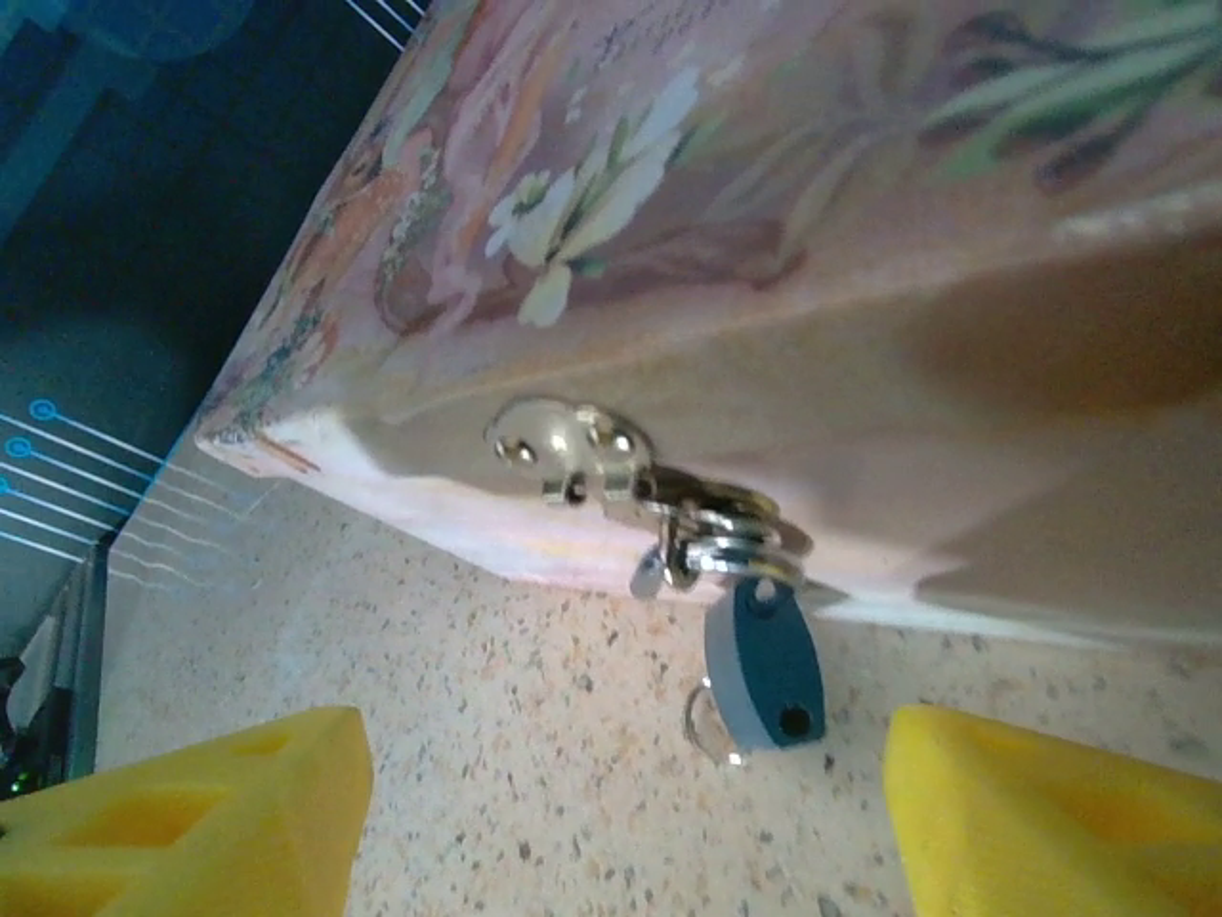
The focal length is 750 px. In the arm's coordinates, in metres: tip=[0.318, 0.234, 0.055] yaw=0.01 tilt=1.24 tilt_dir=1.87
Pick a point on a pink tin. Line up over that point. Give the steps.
Pink tin: pixel (802, 172)
Spot straight below the gripper: (811, 814)
Gap right in the picture ≈ 0.051 m
Gap up in the picture ≈ 0.022 m
Picture right, in the arm's axes = (cos(yaw), sin(yaw)) = (cos(0.01), sin(0.01)) = (1.000, 0.010)
Picture up, in the arm's axes = (-sin(yaw), cos(yaw)) = (-0.010, 1.000)
Move = gap right × picture right + gap up × picture up = 0.051 × (1.000, 0.010) + 0.022 × (-0.010, 1.000) = (0.051, 0.023) m
Target = tip + move = (0.318, 0.234) + (0.051, 0.023) = (0.369, 0.257) m
Length of the move = √(0.051² + 0.023²) = 0.056 m
Already lined up (within 0.02 m)? 0.056 ≥ 0.02, so no
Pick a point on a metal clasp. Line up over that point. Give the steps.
Metal clasp: pixel (575, 457)
Spot straight below the gripper: (811, 814)
Gap right in the picture ≈ 0.015 m, ignoring height (the point only appears left of the landing spot because of the viewpoint)
Gap up in the picture ≈ 0.022 m
Picture right, in the arm's axes = (cos(yaw), sin(yaw)) = (cos(0.01), sin(0.01)) = (1.000, 0.010)
Picture up, in the arm's axes = (-sin(yaw), cos(yaw)) = (-0.010, 1.000)
Move = gap right × picture right + gap up × picture up = 0.015 × (1.000, 0.010) + 0.022 × (-0.010, 1.000) = (0.015, 0.022) m
Target = tip + move = (0.318, 0.234) + (0.015, 0.022) = (0.333, 0.256) m
Length of the move = √(0.015² + 0.022²) = 0.027 m
Already lined up (within 0.02 m)? 0.027 ≥ 0.02, so no
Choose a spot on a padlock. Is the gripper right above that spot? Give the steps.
Padlock: pixel (764, 669)
Spot straight below the gripper: (811, 814)
Gap right in the picture ≈ 0.009 m, ignoring height (the point only appears left of the landing spot because of the viewpoint)
Gap up in the picture ≈ 0.013 m
Picture right, in the arm's axes = (cos(yaw), sin(yaw)) = (cos(0.01), sin(0.01)) = (1.000, 0.010)
Picture up, in the arm's axes = (-sin(yaw), cos(yaw)) = (-0.010, 1.000)
Move = gap right × picture right + gap up × picture up = 0.009 × (1.000, 0.010) + 0.013 × (-0.010, 1.000) = (0.009, 0.013) m
Target = tip + move = (0.318, 0.234) + (0.009, 0.013) = (0.327, 0.247) m
Length of the move = √(0.009² + 0.013²) = 0.016 m
Lined up (within 0.02 m)? 0.016 < 0.02, so yes
